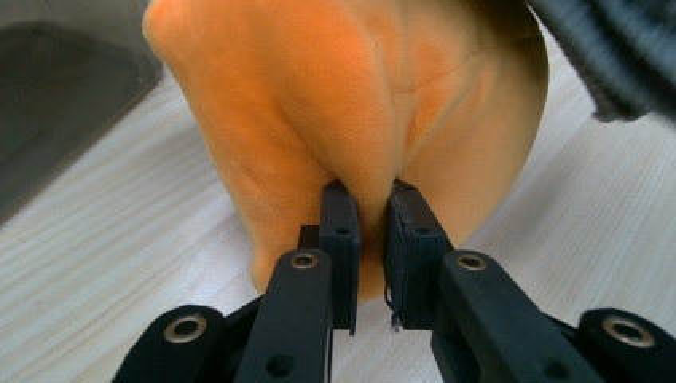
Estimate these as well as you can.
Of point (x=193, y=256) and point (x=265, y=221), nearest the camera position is point (x=265, y=221).
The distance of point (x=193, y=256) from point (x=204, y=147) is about 0.06 m.
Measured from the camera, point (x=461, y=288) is 0.06 m away.
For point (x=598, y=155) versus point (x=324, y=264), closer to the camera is point (x=324, y=264).
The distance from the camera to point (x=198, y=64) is 0.09 m.
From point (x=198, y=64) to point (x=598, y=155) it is 0.23 m.
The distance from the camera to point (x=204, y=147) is 0.18 m.
